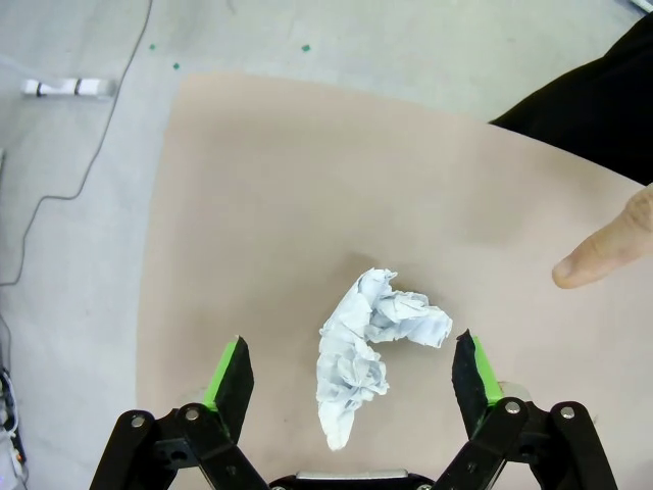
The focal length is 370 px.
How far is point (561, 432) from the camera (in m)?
0.08
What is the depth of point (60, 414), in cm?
115.4
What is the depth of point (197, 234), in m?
0.19
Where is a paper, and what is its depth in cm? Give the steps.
Position in the image: (374, 313)
Edge pixels: (316, 398), (417, 293)
Span in the image = √((417 − 316)² + (398 − 293)²) = 146 px
Actual span ≈ 7.1 cm
Depth = focal length × actual span ÷ span in the image = 370 × 7.1 ÷ 146 = 18.0 cm
